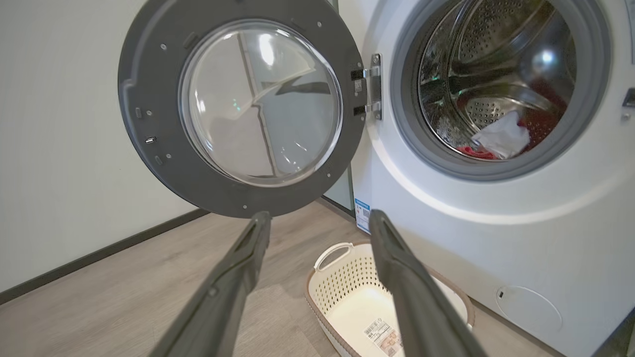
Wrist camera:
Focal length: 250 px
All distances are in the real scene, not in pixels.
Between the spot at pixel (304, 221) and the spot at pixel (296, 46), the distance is 67.6 centimeters.
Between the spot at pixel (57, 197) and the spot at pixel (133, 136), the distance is 75.6 centimeters.
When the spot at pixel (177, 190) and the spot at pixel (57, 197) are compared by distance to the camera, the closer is the spot at pixel (177, 190).
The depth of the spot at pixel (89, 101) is 78.1 centimeters.
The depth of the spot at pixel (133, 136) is 38.2 centimeters.
